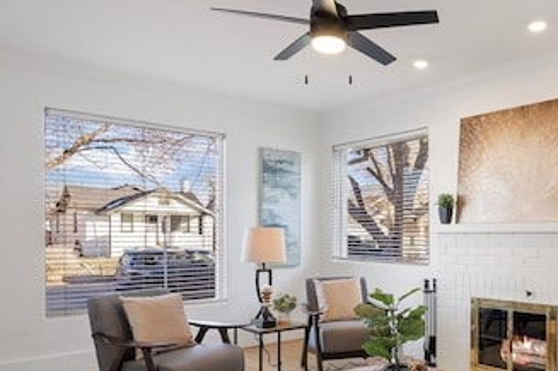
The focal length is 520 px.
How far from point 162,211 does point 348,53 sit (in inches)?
96.6

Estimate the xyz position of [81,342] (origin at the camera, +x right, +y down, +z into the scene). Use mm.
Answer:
(-1714, 1410, 4886)

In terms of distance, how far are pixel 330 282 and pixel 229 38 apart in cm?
223

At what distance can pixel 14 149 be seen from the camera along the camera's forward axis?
480cm

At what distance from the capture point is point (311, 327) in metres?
4.37

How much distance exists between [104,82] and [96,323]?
8.07 ft

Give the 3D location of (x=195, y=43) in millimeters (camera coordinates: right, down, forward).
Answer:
(-588, -1043, 4269)

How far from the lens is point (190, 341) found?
3715mm

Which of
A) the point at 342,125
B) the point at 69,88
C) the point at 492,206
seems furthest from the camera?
the point at 342,125

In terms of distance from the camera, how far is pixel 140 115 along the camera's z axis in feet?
17.6

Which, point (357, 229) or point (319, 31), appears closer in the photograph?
point (319, 31)

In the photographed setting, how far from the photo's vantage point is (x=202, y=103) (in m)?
5.68

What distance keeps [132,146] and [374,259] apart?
2658mm

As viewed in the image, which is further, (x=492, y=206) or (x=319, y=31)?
(x=492, y=206)

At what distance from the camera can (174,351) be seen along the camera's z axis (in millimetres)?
3575

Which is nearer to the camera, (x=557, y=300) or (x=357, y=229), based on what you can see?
(x=557, y=300)

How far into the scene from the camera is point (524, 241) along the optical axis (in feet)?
12.3

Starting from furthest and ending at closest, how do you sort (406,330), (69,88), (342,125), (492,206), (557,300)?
(342,125) → (69,88) → (492,206) → (557,300) → (406,330)

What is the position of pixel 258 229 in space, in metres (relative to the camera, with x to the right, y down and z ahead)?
(-0.15, 0.39, 4.51)

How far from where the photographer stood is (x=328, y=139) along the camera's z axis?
6.33 metres

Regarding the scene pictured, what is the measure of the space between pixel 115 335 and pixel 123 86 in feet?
8.46

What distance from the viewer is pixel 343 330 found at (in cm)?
421

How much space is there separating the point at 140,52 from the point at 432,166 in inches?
105
